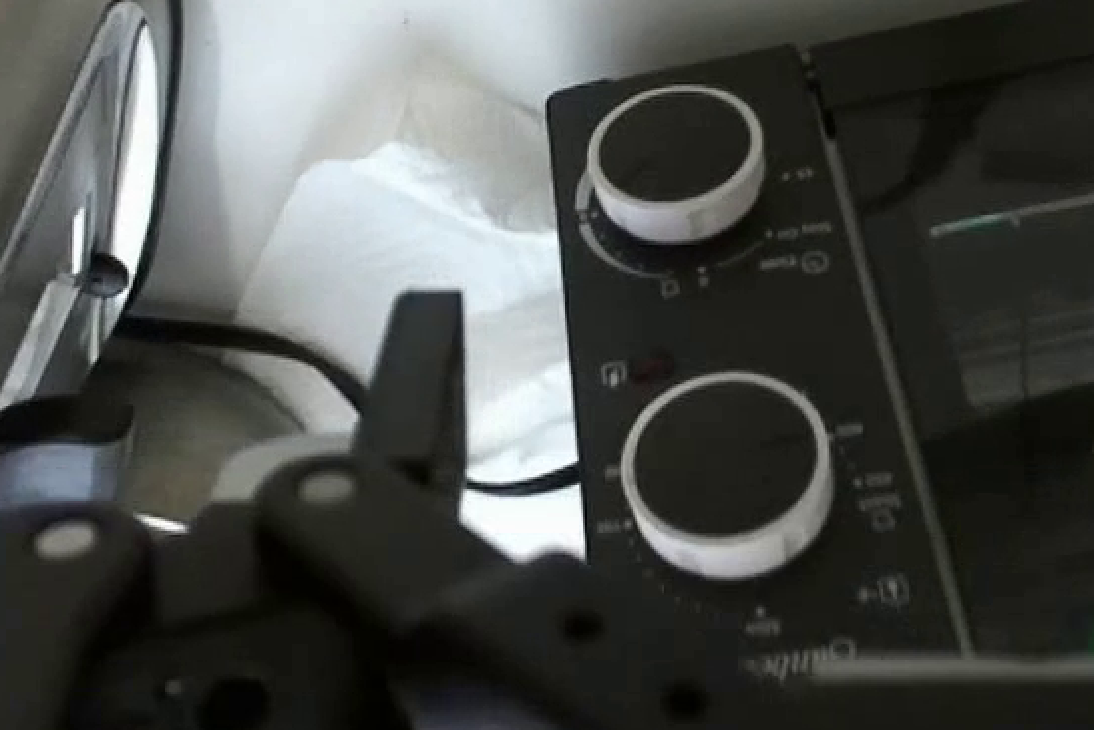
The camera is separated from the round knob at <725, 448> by 30 centimetres.
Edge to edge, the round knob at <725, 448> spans 4 centimetres.
